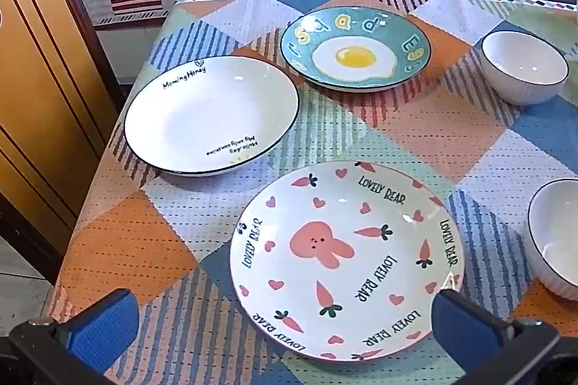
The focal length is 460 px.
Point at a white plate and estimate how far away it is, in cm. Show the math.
Position in the image: (341, 254)
Edges: (230, 261), (463, 261)
Span in pixels = 463 - 230 = 233 px
Actual span ~ 19.9 cm
Distance = focal length * actual span / span in pixels = 460 * 19.9 / 233 = 39.3 cm
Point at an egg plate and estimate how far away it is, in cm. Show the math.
Position in the image: (354, 48)
Edges: (280, 46), (429, 51)
Span in pixels = sqrt((429 - 280)**2 + (51 - 46)**2) = 149 px
Actual span ~ 19.9 cm
Distance = focal length * actual span / span in pixels = 460 * 19.9 / 149 = 61.4 cm
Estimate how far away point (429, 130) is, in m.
0.512
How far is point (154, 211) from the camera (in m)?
0.466
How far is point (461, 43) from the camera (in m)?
0.624
